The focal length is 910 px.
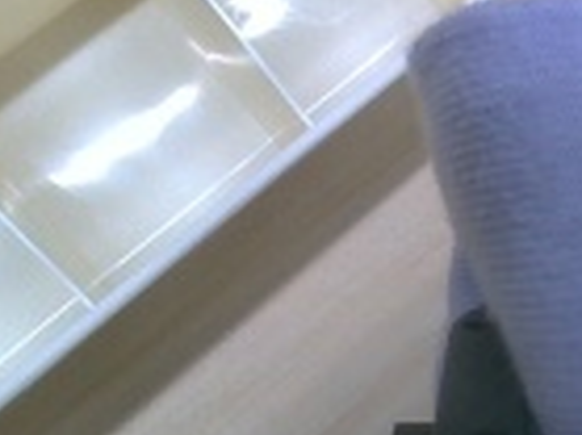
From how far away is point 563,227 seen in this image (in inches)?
2.92

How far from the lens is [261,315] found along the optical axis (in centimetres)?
24.4

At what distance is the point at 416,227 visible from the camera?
9.80 inches

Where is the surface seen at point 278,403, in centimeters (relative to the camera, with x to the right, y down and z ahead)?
(-0.3, 4.9, 24.3)

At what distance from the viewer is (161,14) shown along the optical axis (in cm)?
24.4

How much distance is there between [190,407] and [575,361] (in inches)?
6.91

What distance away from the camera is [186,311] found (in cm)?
24.3

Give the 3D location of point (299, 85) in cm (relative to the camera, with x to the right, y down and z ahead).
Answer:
(0.3, -3.4, 24.6)

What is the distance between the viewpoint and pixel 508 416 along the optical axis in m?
0.078

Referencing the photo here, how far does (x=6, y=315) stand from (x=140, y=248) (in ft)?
0.112

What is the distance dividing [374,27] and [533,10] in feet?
0.592

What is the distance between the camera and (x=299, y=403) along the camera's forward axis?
24.3 centimetres

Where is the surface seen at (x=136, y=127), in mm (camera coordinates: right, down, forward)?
(-36, -21, 242)

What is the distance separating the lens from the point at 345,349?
9.65 inches

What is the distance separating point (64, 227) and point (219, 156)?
1.60 inches

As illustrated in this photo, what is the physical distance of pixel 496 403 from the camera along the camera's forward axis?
8.1 centimetres

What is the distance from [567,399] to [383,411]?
0.560 ft
